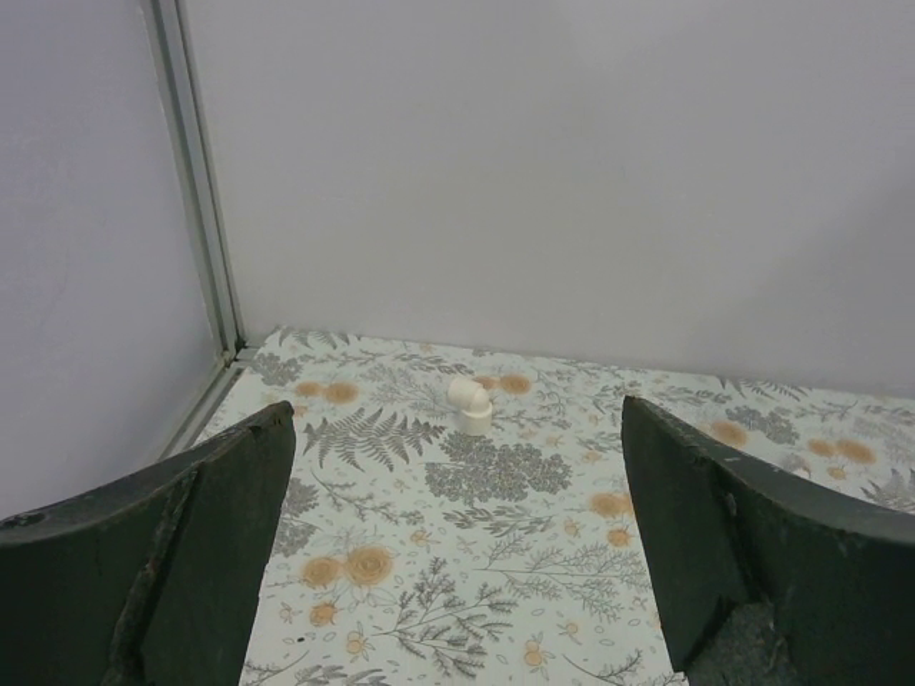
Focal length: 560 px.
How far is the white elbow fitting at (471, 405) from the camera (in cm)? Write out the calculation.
Physical span ≈ 7.1 cm
Edge pixels: (459, 377), (484, 433)
Span in the image = √((484 − 459)² + (433 − 377)²) = 61 px
Distance = focal length × physical span ÷ span in the image = 560 × 7.1 ÷ 61 = 65.2 cm
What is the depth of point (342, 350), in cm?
74.2
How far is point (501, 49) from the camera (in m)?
0.56
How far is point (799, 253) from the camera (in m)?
0.66
